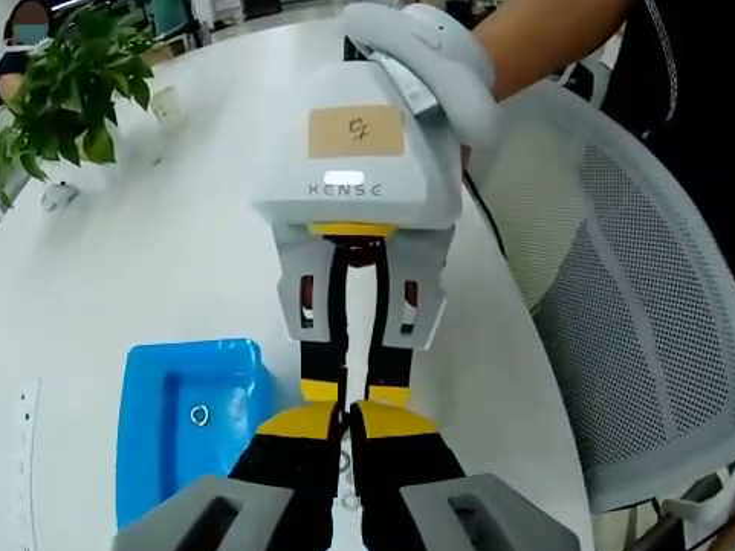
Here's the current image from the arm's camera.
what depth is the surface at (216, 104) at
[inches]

23.9

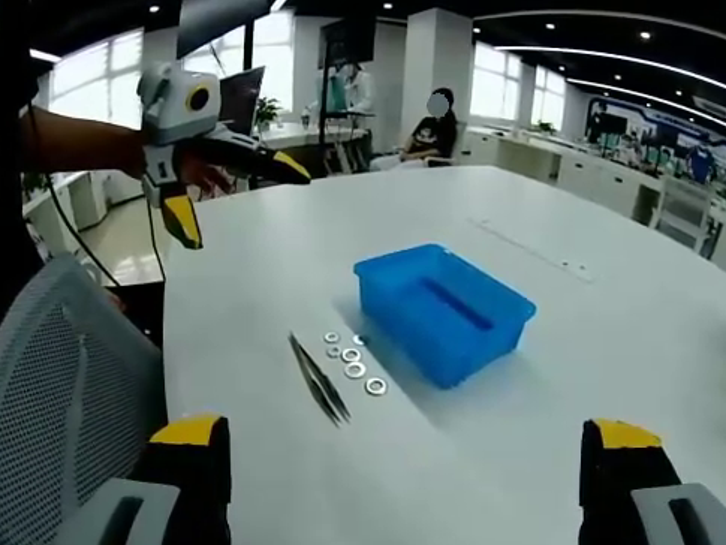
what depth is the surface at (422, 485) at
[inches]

7.2

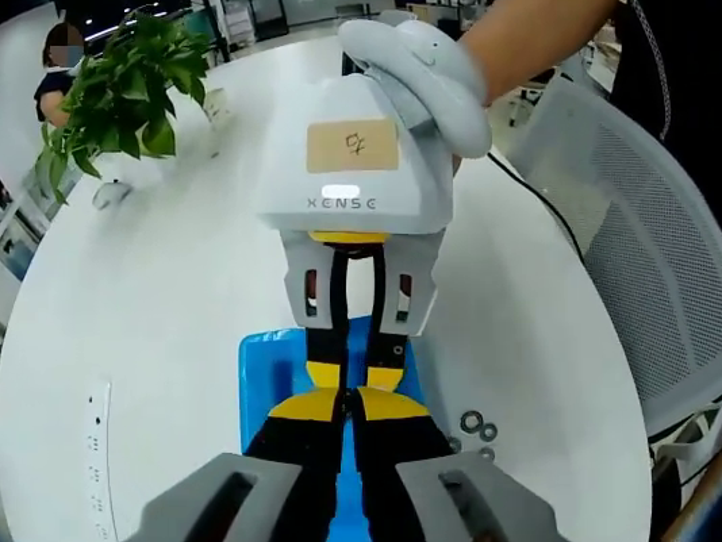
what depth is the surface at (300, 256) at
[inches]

6.0

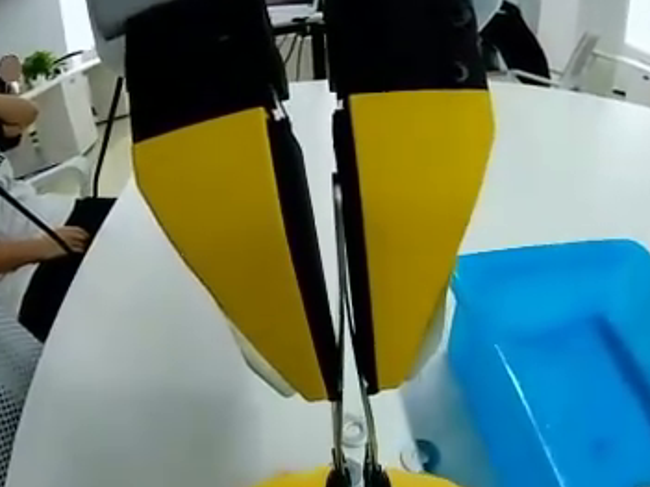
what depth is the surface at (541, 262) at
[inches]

6.4

